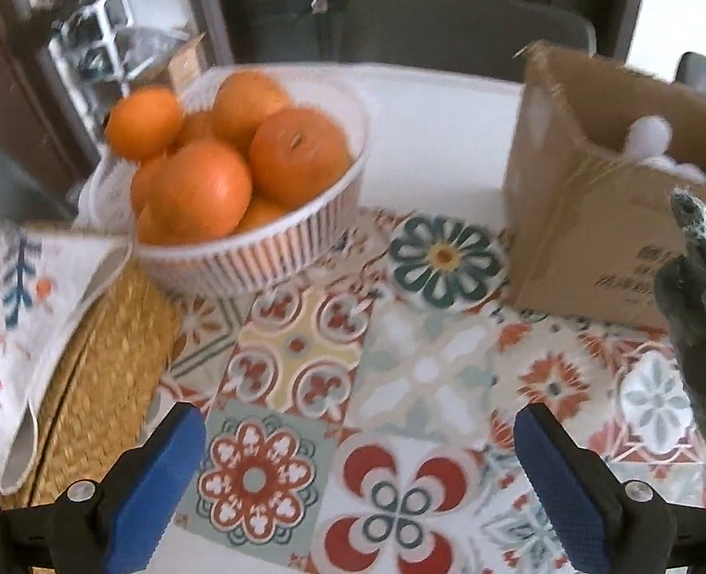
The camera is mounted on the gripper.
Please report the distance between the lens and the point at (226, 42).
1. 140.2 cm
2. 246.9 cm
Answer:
1.
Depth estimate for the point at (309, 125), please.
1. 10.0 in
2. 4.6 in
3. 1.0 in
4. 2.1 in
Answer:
1.
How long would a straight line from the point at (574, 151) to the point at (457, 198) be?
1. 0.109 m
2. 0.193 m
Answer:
2.
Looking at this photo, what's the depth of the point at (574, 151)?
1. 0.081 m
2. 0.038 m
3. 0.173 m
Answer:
3.
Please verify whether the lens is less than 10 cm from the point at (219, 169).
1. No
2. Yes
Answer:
1.
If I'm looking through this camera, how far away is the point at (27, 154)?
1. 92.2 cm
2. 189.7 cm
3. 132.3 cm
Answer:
3.
